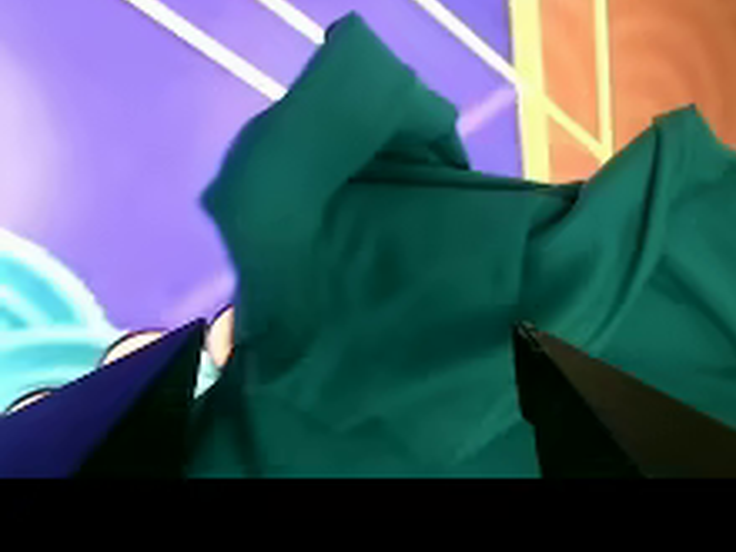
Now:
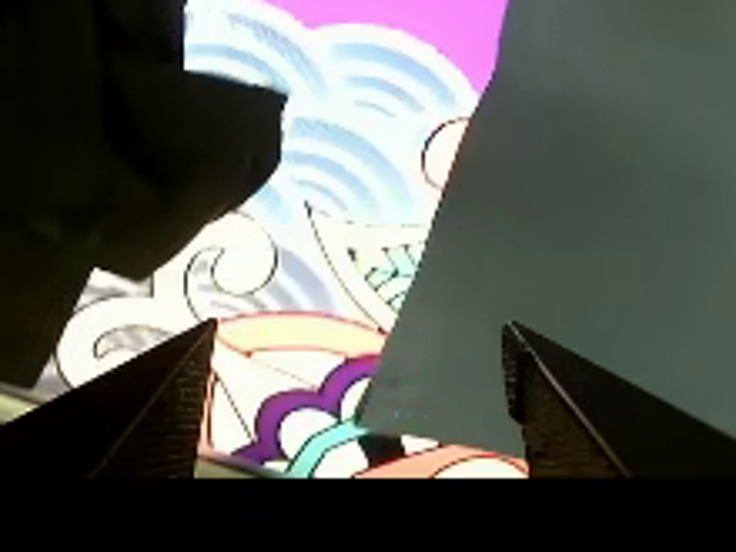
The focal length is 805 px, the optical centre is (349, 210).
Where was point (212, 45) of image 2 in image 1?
out of view
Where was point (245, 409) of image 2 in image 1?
out of view
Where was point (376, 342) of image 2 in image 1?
out of view
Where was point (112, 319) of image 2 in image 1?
out of view
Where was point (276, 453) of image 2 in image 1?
out of view
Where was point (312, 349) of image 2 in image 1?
out of view
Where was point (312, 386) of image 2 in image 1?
out of view
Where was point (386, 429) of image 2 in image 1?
out of view
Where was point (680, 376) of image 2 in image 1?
out of view
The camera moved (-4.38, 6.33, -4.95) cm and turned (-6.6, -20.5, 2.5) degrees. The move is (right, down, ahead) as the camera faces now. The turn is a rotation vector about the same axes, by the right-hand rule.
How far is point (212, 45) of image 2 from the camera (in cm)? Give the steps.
Match in image 1: out of view, so can't triangulate
Estimated depth ≈ 28.9 cm
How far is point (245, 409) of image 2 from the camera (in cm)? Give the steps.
Match in image 1: out of view, so can't triangulate
Estimated depth ≈ 35.1 cm
